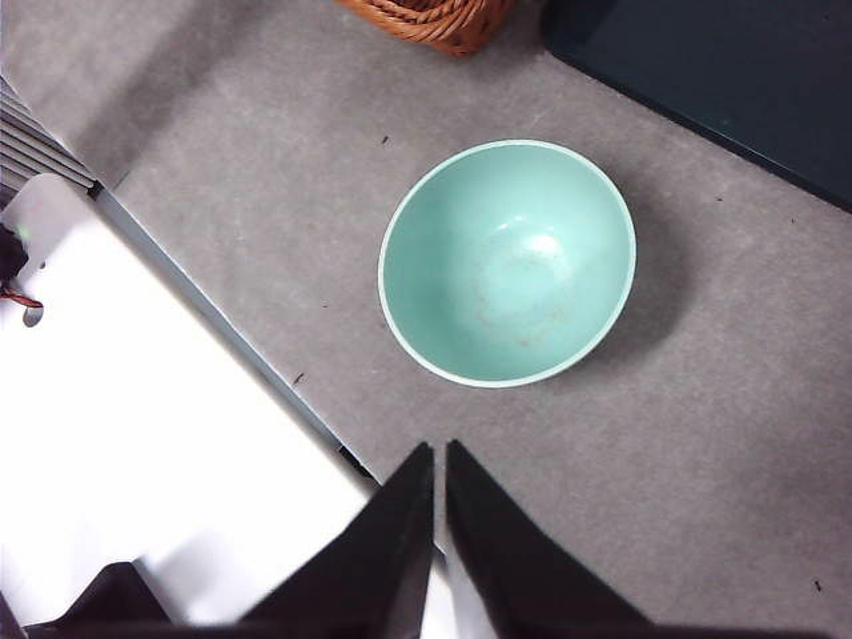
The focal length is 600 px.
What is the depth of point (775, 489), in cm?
26.5
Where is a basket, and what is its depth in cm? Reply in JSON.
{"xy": [457, 27], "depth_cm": 31.6}
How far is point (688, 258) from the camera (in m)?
0.303
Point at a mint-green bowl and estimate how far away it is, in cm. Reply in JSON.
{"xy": [507, 258], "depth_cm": 33.0}
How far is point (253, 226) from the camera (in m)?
0.396
